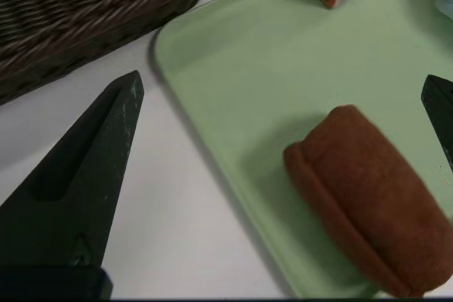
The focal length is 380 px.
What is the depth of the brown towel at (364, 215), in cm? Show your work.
Actual size ≈ 7.2 cm
Edge pixels: (332, 241), (417, 174)
Size in pixels = √((417 − 332)² + (241 − 174)²) = 108 px
Distance = focal length × actual size / size in pixels = 380 × 7.2 / 108 = 25.3 cm
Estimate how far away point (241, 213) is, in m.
0.29
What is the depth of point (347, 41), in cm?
35.0
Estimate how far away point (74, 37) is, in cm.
22.6
